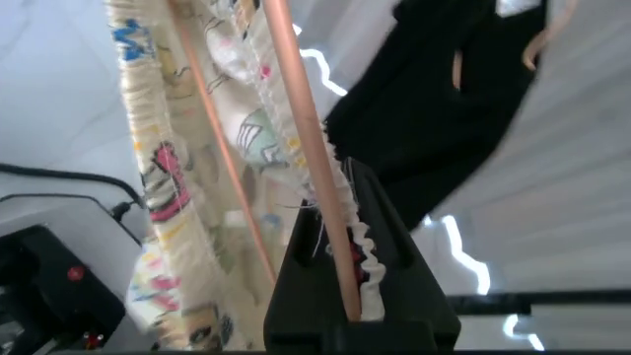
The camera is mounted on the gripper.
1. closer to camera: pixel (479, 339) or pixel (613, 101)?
Pixel (613, 101)
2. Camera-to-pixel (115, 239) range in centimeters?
74.7 cm
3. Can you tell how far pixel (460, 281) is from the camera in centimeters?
138.4 cm
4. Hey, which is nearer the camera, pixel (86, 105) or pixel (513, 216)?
Pixel (86, 105)
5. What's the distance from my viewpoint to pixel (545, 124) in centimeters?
92.9 cm
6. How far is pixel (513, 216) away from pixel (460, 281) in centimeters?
38.9 cm
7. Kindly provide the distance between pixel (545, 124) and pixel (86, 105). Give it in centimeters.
142.1 cm
